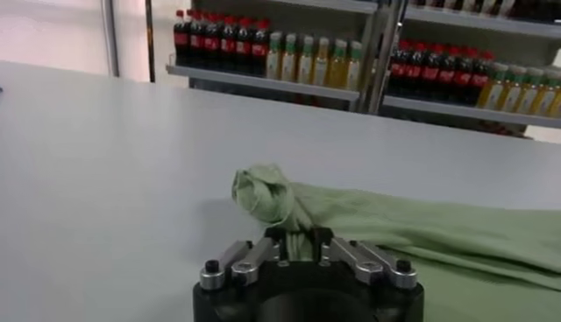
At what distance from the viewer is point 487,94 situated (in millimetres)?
1252

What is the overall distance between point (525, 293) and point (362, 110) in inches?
43.56

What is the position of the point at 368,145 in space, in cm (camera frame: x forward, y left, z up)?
(46.3, -14.1, 3.2)

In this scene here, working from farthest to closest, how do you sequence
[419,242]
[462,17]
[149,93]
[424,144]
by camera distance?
[462,17]
[149,93]
[424,144]
[419,242]

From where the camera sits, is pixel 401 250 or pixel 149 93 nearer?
pixel 401 250

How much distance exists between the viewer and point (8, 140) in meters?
0.333

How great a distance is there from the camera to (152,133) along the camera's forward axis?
1.314 ft

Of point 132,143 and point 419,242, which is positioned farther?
point 132,143

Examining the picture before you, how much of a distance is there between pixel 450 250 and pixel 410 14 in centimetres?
120.4

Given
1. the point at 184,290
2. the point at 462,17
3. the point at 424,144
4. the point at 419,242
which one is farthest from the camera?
the point at 462,17

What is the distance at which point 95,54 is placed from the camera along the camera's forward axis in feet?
6.349

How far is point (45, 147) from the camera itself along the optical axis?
0.329 metres

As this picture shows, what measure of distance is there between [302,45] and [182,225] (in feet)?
3.896

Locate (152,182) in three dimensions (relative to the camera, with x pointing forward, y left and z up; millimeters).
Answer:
(293, 130, -17)

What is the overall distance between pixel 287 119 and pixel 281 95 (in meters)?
1.036

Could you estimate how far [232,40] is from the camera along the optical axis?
1.256 meters

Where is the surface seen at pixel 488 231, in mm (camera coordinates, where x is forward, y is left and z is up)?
(271, -197, -62)

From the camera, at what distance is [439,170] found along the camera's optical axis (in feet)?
1.347

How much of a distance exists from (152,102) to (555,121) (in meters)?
1.599

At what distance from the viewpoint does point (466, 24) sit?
1.156 m

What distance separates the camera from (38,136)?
34.9cm

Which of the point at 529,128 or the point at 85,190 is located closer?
the point at 85,190

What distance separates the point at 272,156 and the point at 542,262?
28.5cm
